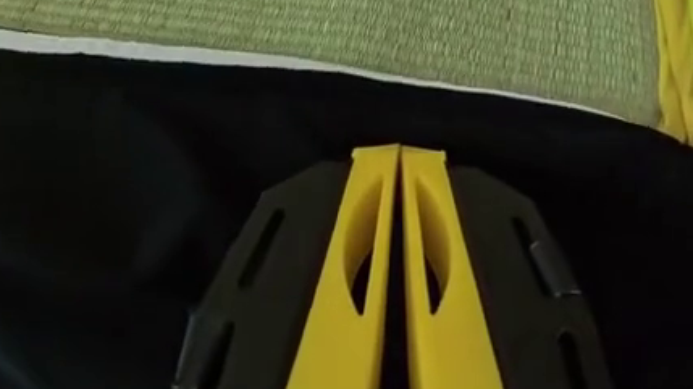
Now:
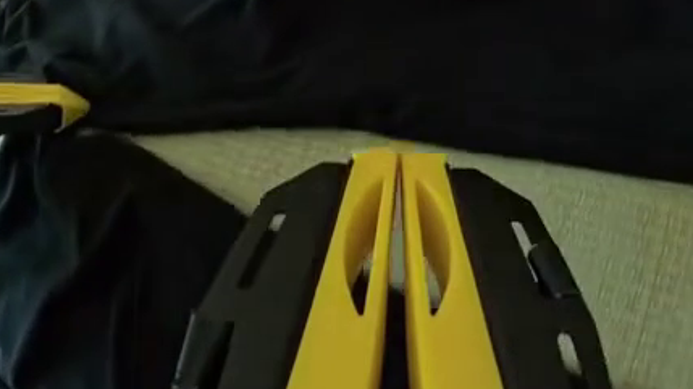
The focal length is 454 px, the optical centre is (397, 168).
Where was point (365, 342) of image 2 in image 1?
on the gripper
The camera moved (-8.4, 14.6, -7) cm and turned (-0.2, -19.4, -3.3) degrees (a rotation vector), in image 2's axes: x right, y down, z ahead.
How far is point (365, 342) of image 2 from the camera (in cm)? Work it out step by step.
Match in image 1: it moves with the camera, so can't triangulate
Depth ≈ 7.1 cm
